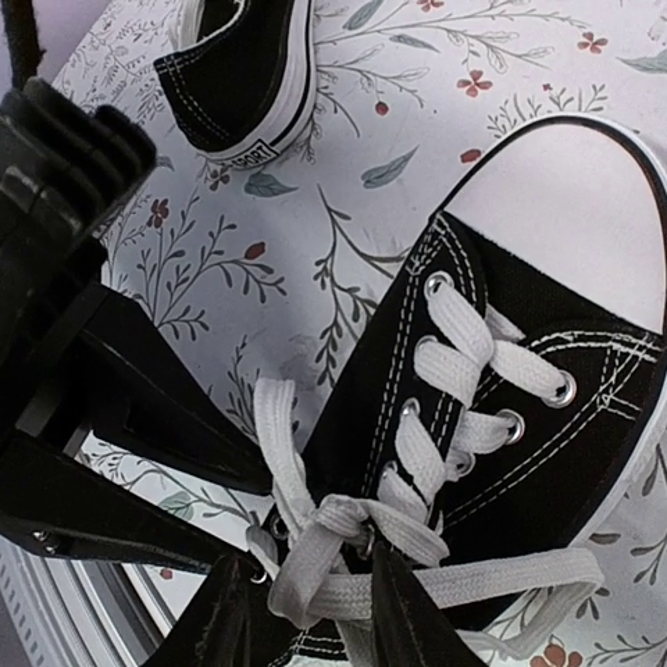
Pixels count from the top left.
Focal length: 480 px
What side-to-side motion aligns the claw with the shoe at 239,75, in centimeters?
2.8 cm left.
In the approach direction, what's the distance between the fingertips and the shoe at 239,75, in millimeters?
~148 mm.
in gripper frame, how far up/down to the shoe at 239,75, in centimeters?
10.8 cm up.
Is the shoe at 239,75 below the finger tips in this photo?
No.
